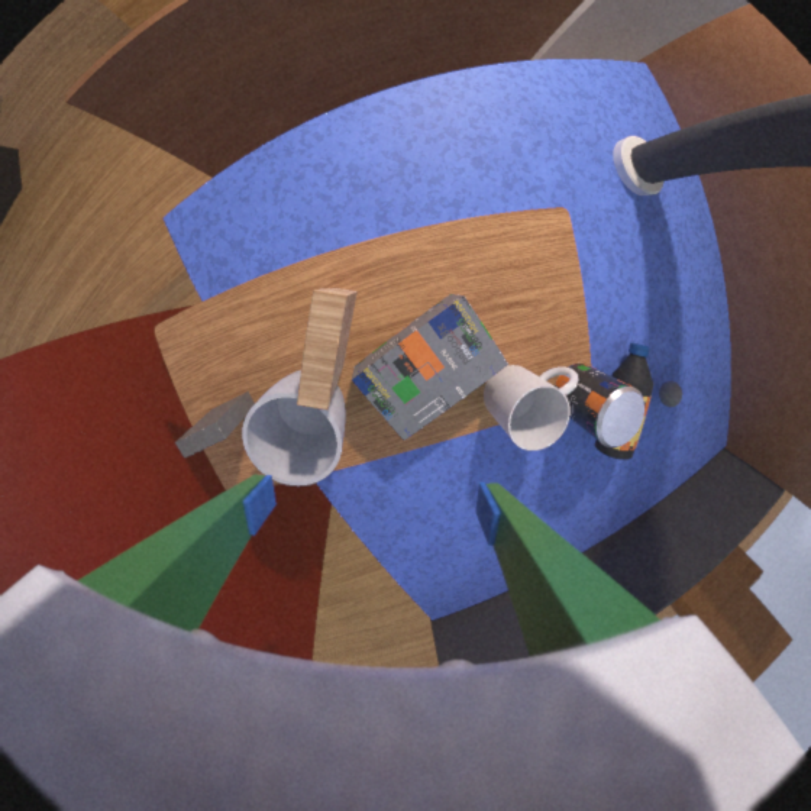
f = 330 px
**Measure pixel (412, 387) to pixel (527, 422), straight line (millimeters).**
165

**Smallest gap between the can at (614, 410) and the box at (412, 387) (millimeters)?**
101

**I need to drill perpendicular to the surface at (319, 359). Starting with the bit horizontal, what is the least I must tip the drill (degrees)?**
90

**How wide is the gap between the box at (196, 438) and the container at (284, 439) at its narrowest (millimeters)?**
21

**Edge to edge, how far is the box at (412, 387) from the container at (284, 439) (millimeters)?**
25

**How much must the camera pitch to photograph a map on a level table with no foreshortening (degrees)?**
22

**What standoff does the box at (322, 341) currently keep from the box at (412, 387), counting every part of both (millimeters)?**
13

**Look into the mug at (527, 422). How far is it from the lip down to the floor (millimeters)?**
80

